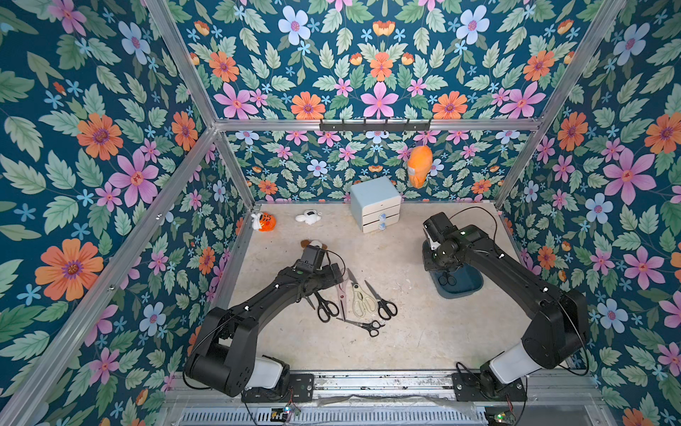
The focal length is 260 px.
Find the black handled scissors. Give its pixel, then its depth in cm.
(387, 310), 90.1 cm
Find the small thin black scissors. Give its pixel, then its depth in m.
(373, 327), 0.860 m
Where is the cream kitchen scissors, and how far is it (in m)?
(362, 301), 0.916 m
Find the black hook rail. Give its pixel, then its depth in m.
(343, 127), 0.936 m
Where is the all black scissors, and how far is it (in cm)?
(326, 309), 90.2 cm
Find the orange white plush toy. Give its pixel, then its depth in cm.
(263, 222), 108.2 cm
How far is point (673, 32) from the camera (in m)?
0.568
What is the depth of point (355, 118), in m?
0.950
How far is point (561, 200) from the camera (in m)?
0.888
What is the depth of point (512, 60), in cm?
80.1
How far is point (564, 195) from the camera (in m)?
0.871
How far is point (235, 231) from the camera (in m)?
1.156
